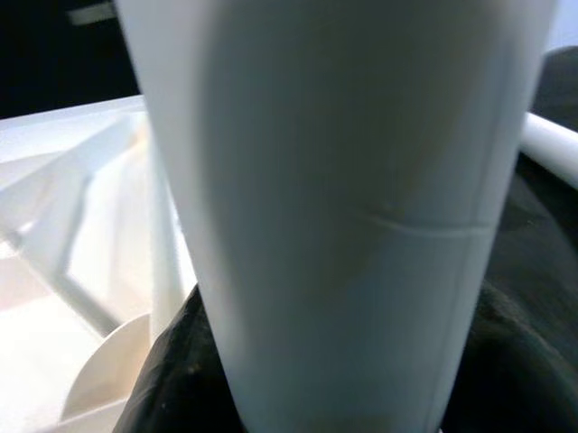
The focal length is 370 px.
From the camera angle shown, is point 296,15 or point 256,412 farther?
point 256,412

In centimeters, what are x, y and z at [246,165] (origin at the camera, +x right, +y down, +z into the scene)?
(-0.5, -0.6, 4.5)

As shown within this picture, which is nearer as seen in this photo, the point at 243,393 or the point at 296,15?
the point at 296,15

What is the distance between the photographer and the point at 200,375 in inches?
2.30

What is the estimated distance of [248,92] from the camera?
42mm

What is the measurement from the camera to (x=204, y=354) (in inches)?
2.36

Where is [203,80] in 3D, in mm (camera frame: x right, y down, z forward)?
(-10, -16, 44)

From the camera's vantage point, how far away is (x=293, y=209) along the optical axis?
0.047 m

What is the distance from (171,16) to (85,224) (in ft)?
0.755

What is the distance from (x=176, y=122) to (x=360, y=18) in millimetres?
26

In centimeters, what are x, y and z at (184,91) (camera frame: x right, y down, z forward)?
(-1.3, -1.5, 4.6)

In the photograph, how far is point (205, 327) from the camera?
6.4cm

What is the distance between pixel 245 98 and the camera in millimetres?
42

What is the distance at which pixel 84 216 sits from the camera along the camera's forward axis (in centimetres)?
24.3

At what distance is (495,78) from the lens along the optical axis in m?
0.081

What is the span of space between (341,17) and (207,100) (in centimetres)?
1.8

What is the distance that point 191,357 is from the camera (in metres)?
0.060

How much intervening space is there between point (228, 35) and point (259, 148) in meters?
0.013
